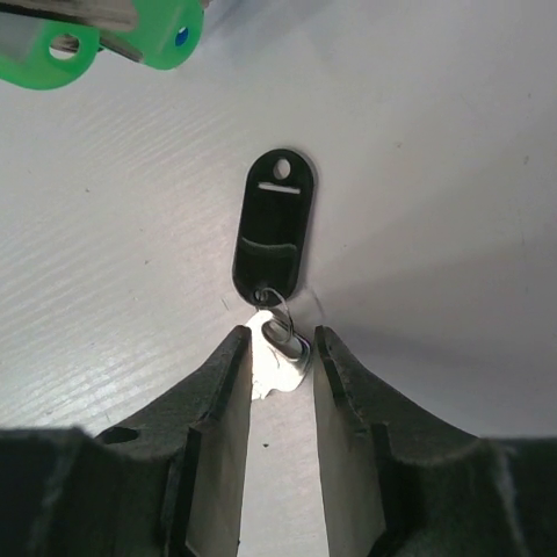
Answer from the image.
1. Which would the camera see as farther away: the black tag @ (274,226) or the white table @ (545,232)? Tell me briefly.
The black tag is further.
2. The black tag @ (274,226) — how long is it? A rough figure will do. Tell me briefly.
Estimated 2 in.
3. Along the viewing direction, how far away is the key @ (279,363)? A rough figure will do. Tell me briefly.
The depth is 6 in.
